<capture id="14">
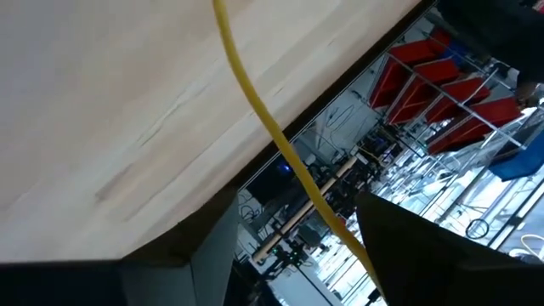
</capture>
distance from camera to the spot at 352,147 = 383 cm
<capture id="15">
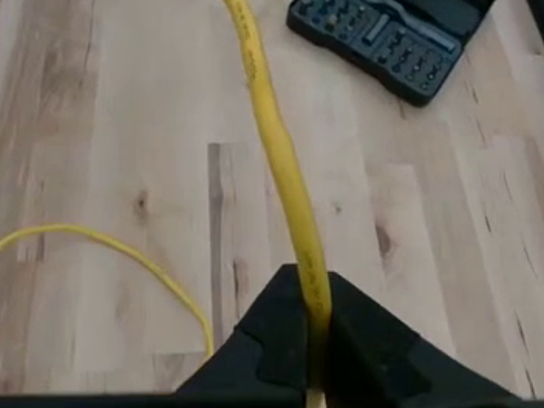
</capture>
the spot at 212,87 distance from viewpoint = 43 cm
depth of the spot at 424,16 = 49 cm
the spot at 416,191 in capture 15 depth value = 42 cm
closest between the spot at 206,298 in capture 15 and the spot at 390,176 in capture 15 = The spot at 206,298 in capture 15
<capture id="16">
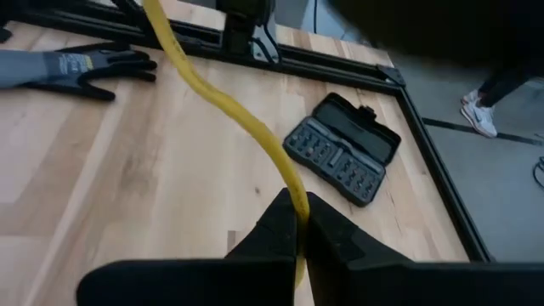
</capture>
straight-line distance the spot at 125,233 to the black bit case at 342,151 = 31 cm
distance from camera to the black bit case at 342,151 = 43 cm
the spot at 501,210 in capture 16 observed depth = 162 cm
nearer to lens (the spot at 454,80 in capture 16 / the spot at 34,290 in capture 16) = The spot at 34,290 in capture 16
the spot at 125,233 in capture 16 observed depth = 30 cm
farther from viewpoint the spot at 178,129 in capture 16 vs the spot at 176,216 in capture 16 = The spot at 178,129 in capture 16
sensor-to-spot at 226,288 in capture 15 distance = 36 cm
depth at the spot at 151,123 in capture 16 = 39 cm
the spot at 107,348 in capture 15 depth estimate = 33 cm
